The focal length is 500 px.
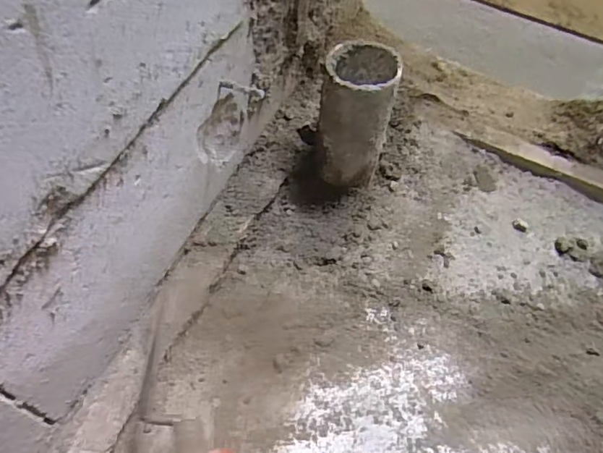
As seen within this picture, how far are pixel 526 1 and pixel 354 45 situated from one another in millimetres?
540

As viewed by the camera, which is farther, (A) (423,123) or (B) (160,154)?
(A) (423,123)

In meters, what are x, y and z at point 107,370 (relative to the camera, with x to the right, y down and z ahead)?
(-0.200, 0.148, 0.512)

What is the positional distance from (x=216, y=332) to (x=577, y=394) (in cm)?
41.5

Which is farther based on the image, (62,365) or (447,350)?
(447,350)

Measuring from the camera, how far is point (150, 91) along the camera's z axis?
37.5 cm

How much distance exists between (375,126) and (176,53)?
28.6 centimetres

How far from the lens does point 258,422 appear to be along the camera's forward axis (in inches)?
21.18

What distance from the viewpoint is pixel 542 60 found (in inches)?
71.07

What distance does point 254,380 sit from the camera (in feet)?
1.833

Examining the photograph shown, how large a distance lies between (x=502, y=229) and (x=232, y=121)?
405mm

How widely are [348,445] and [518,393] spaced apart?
0.669 ft

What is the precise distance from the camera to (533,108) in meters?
0.825

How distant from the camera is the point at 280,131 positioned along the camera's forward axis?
2.237 ft

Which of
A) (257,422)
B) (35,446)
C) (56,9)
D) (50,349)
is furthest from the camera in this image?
(257,422)

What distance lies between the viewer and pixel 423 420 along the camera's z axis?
1.814 feet

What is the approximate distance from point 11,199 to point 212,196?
30.7cm

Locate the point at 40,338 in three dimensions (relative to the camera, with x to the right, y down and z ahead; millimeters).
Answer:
(-199, 85, 380)

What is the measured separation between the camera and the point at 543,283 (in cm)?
66.0

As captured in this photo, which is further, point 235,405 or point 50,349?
point 235,405

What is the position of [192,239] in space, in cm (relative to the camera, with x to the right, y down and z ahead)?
(-12.8, 1.6, 58.8)

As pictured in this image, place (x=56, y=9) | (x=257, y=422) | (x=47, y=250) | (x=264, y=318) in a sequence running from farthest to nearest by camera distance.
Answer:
(x=264, y=318) → (x=257, y=422) → (x=47, y=250) → (x=56, y=9)

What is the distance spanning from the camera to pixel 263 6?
19.70 inches
